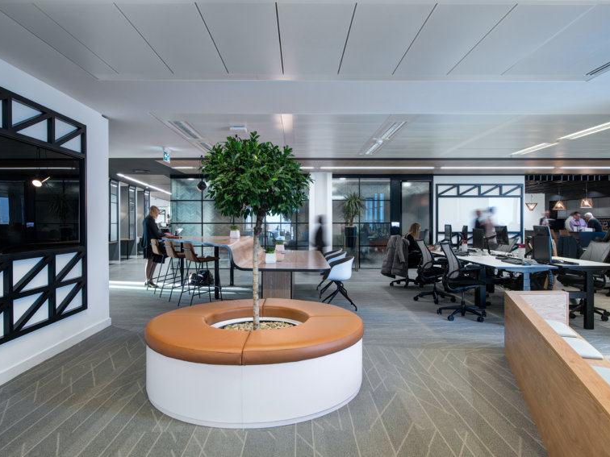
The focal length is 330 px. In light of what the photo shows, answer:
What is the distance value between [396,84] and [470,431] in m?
3.25

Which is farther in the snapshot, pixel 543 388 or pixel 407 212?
pixel 407 212

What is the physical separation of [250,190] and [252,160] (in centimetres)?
22

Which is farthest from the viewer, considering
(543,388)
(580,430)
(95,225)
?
(95,225)

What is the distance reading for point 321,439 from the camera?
6.89 feet

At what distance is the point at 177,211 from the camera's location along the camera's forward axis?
10.5 m

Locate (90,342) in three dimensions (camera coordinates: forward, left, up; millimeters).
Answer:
(3856, 2501, -1328)

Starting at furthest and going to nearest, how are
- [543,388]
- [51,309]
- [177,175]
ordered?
[177,175] → [51,309] → [543,388]

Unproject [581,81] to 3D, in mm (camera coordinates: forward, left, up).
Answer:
(3592, -2928, 1565)

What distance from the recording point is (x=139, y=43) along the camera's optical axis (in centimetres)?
275

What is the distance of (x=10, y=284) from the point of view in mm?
2903

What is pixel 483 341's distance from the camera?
13.1 feet

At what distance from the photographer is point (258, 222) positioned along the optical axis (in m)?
2.61

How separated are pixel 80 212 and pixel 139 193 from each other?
12109mm

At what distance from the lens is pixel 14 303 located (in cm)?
298

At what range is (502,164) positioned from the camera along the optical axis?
8.75m

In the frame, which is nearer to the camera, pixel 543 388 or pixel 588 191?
pixel 543 388

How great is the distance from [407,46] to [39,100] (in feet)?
11.9

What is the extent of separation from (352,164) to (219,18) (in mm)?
6704

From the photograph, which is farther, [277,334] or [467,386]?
[467,386]

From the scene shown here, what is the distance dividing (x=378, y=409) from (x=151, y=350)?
1.71m

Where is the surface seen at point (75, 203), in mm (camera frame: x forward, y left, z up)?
(3745, 2605, 284)

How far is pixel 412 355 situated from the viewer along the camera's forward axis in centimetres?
351
